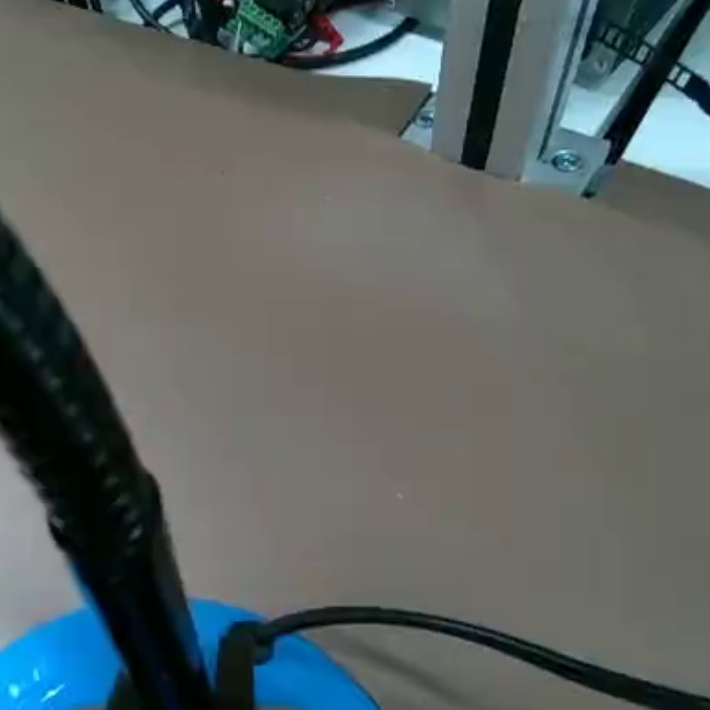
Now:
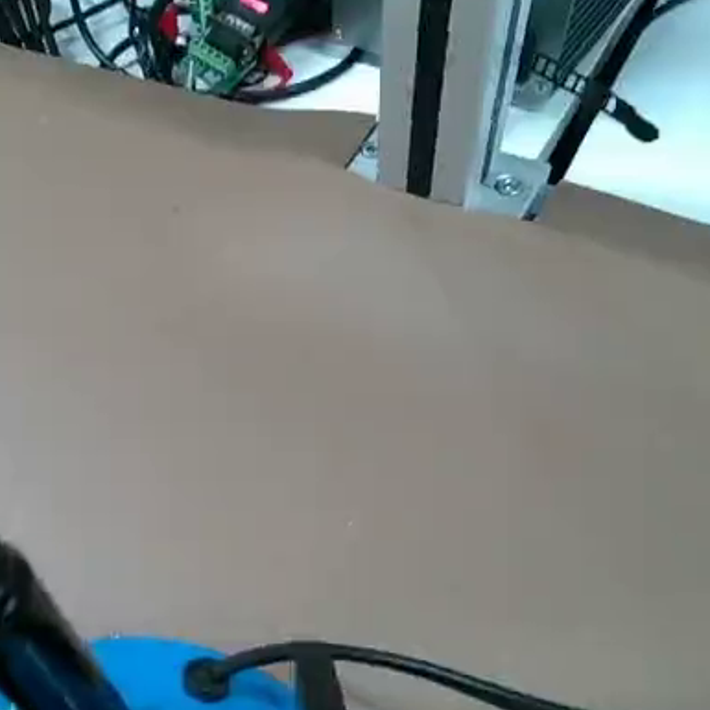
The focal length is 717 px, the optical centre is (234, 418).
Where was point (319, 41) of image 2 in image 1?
[372, 8]
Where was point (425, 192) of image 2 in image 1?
[480, 165]
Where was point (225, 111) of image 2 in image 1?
[277, 75]
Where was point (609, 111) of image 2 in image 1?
[679, 86]
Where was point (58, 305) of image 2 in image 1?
[102, 267]
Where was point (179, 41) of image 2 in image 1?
[226, 2]
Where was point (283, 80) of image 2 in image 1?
[332, 47]
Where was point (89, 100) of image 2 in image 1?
[136, 58]
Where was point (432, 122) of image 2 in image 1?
[495, 92]
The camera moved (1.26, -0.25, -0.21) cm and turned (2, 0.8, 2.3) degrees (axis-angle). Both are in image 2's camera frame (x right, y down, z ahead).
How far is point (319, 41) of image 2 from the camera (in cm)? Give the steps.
In image 1: (372, 8)
Lens distortion: small
Corrected for the turn = (372, 8) rotated by (-2, -0.8, -2.3) degrees = (343, 37)
Disparity in x = 343 - 319 = 24 px
Pixels from centre = 343 - 234 = 109 px
Depth = (focal length * move right - pixels from centre * move ahead) / disparity = (717 * 1.26 - 109 * (-0.21)) / 24 = (903.42 - (-22.89)) / 24 = 926.31 / 24 = 38.6 cm
